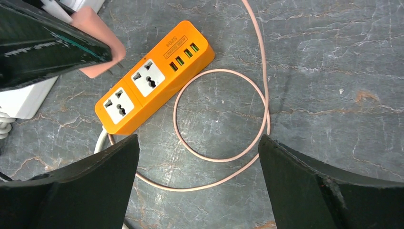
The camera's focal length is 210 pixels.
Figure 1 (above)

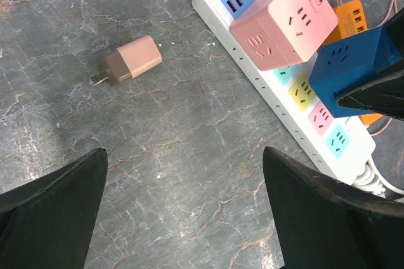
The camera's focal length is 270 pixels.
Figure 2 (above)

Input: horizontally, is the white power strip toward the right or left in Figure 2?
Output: Right
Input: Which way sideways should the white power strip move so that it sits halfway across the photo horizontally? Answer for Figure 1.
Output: Right
